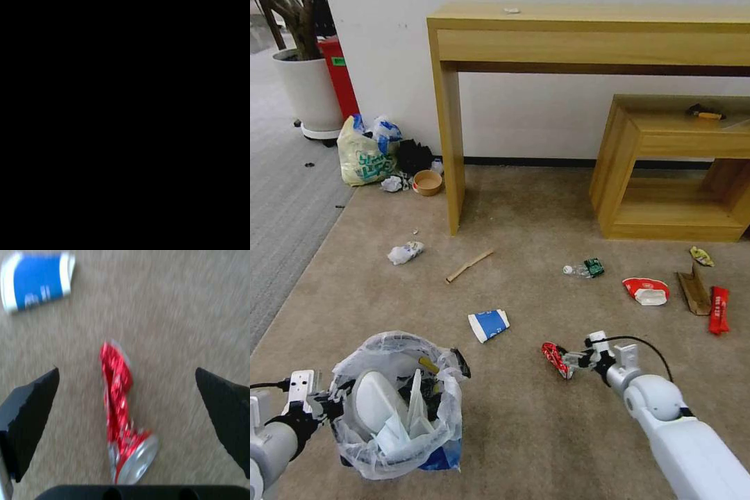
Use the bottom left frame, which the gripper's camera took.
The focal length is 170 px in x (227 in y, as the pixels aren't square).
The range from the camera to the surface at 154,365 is 21cm.
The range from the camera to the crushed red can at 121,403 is 16cm.
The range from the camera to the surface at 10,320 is 25cm.
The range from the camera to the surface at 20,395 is 8cm.
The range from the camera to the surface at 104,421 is 19cm.
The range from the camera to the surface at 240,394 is 9cm.
